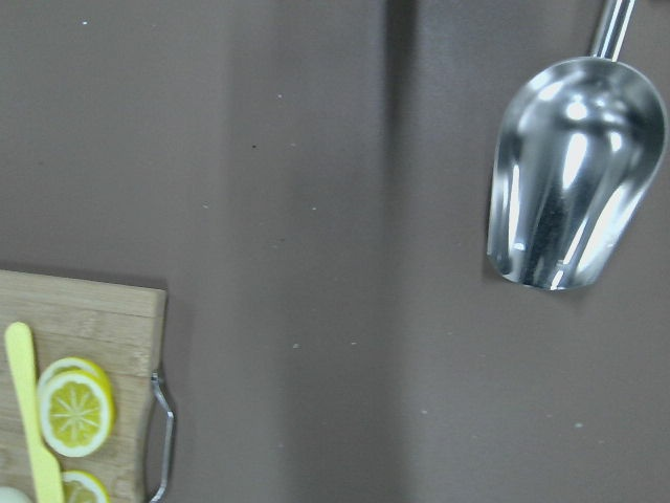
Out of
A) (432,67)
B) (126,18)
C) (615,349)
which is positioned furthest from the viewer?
(126,18)

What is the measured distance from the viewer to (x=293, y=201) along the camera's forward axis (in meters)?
0.371

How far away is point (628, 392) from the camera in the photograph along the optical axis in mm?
330

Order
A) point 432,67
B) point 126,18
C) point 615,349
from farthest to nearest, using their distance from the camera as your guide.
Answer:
point 126,18 → point 432,67 → point 615,349

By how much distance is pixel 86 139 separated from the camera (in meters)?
0.400

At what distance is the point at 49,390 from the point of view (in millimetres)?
356

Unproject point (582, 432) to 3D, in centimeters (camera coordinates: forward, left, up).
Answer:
(33.3, -16.9, -12.5)

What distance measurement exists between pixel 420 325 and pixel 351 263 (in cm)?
6.8

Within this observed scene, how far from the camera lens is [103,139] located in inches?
15.66

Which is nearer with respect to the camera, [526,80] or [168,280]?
[526,80]

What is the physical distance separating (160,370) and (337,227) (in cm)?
17.8

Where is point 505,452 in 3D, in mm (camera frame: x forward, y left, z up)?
(339, -118, -142)

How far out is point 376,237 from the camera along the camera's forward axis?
0.360 metres

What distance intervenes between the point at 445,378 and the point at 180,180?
0.253 metres

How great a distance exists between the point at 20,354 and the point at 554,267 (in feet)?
1.302

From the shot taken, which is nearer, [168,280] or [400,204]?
[400,204]

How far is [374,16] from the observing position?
370 mm

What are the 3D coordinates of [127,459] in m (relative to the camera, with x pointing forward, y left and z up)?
(0.364, 0.158, -0.158)

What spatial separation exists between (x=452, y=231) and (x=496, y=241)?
0.110ft

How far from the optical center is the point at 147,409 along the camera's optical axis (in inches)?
14.43

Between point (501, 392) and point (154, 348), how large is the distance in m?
0.257

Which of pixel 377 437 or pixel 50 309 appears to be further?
pixel 50 309

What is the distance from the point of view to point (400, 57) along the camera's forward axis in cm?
36.5
